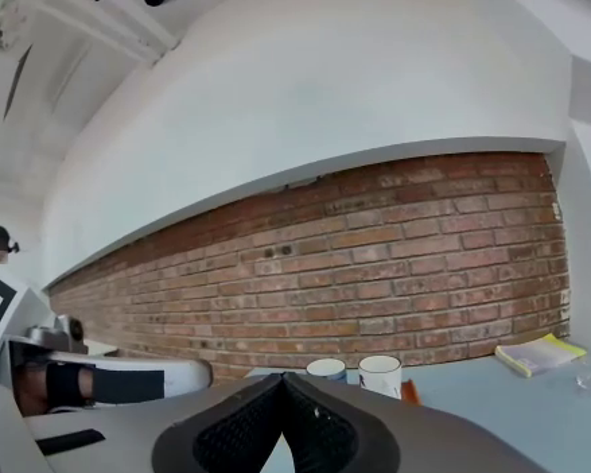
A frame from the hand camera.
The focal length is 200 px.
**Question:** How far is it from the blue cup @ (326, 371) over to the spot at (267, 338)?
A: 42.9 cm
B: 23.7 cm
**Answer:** A

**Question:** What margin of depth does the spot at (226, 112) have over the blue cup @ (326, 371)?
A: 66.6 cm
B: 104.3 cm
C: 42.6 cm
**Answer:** C

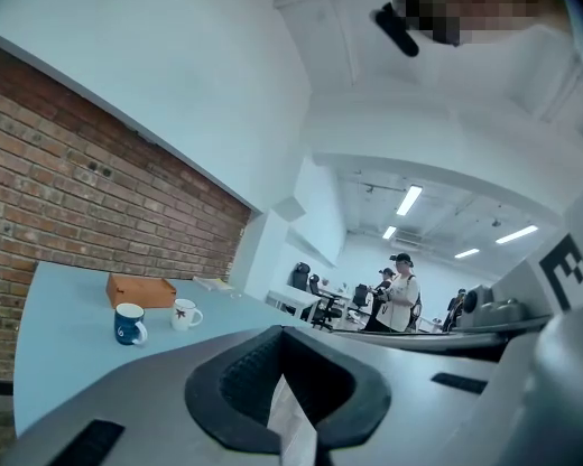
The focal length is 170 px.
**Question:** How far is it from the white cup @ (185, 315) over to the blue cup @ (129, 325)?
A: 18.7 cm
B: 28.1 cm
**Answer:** A

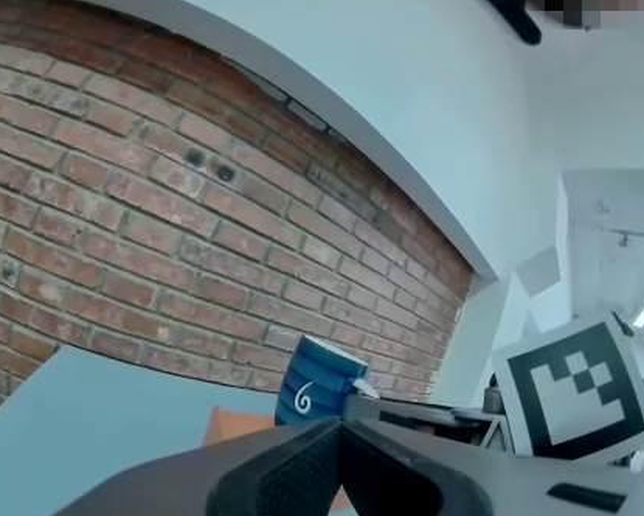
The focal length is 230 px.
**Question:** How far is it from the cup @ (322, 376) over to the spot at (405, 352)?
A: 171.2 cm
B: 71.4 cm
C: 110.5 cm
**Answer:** B

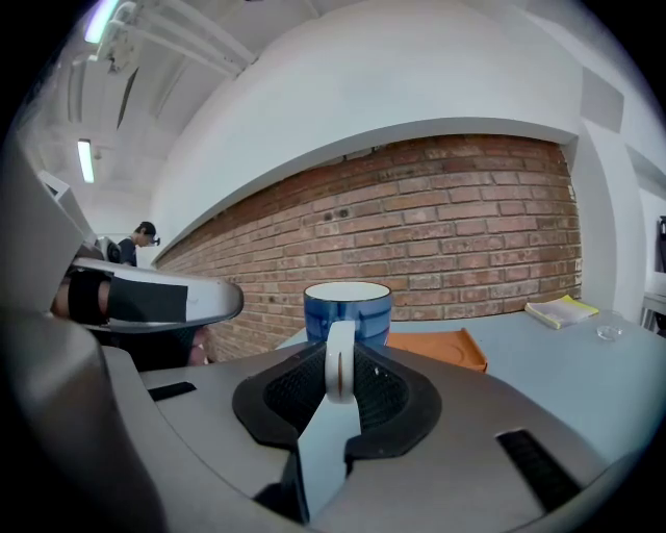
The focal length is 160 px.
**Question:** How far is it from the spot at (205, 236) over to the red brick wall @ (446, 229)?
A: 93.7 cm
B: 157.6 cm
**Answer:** B

